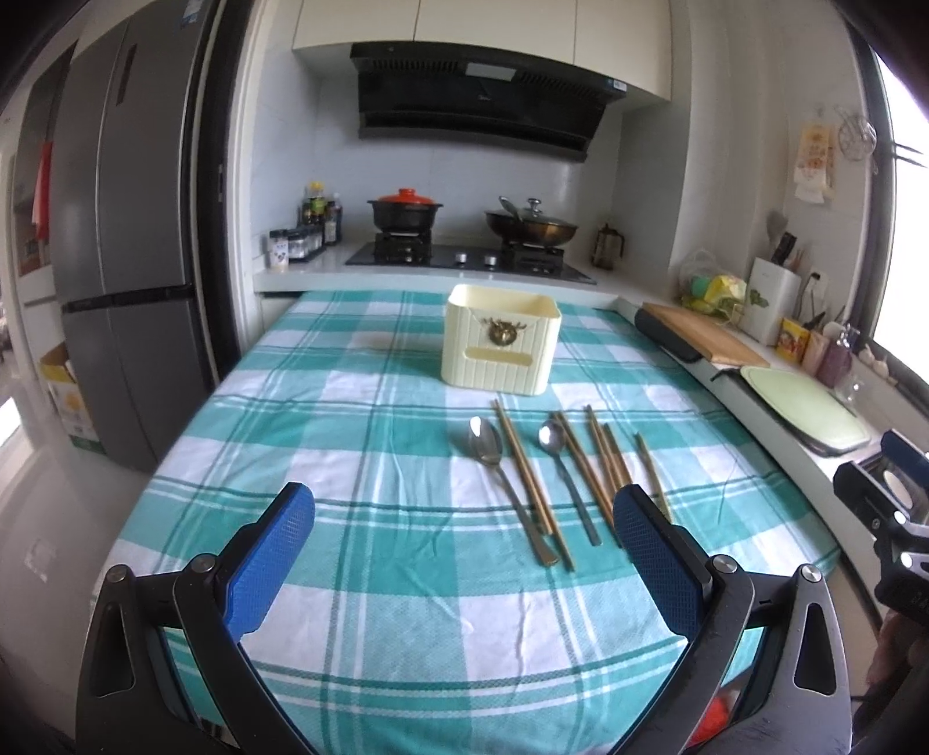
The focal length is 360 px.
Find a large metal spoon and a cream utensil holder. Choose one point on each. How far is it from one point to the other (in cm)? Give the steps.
Large metal spoon: at (485, 439), depth ≈ 40.6 cm
Cream utensil holder: at (501, 337), depth ≈ 48.4 cm
Gap across the image ≈ 13.0 cm
Depth gap = 48.4 - 40.6 = 7.8 cm
Straight-line distance = √(gap across the image² + depth gap²) = √(13.0² + 7.8²) = 15.2 cm
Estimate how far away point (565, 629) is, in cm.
22.5
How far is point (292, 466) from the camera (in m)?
0.357
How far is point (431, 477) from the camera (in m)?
0.370
